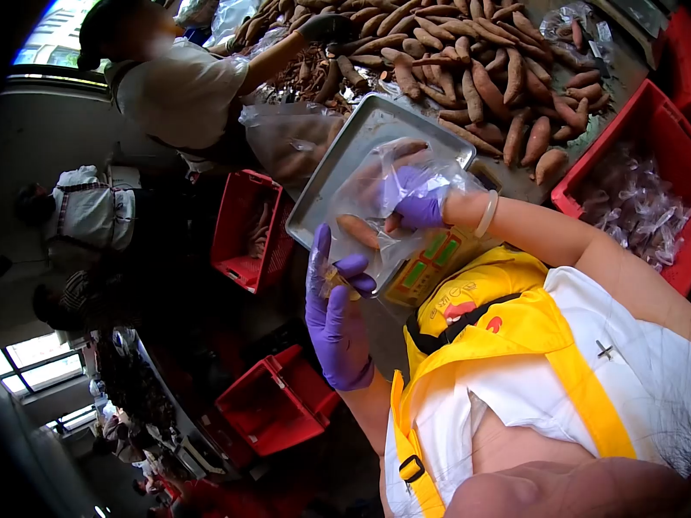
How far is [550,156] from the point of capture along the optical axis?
386mm

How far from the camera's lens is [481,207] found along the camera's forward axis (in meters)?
0.309

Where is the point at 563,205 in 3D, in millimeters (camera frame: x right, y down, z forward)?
(436, -109, 395)

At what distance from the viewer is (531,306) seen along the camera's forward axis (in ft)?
0.682

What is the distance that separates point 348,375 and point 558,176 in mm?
585

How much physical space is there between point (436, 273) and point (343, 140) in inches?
12.90

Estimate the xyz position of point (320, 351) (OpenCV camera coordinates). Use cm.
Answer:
(-2.8, 10.0, 27.6)

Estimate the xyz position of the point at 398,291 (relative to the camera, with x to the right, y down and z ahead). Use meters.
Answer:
(0.104, 0.065, 0.520)

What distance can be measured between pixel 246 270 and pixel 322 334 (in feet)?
4.725

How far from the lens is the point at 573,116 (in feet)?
1.120

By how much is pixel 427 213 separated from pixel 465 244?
0.189 meters

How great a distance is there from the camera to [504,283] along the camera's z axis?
0.334 m

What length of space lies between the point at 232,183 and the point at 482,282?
1537mm

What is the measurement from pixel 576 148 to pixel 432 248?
1.435 ft

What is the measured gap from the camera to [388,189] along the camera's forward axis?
37.7cm

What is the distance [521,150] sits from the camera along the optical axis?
0.445 meters

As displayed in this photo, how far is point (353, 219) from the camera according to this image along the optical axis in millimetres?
481

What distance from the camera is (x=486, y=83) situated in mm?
393
